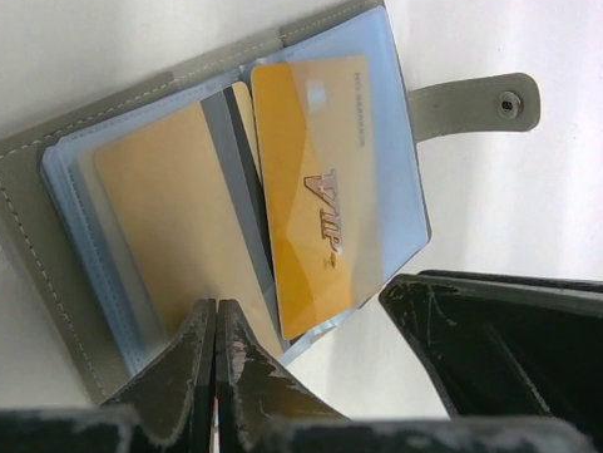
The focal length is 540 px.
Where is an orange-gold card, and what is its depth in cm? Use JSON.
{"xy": [312, 94], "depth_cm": 16.7}
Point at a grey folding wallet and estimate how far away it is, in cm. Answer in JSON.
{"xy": [493, 103], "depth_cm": 19.8}
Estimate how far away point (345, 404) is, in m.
0.210
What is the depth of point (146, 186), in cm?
13.3
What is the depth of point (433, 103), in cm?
21.6
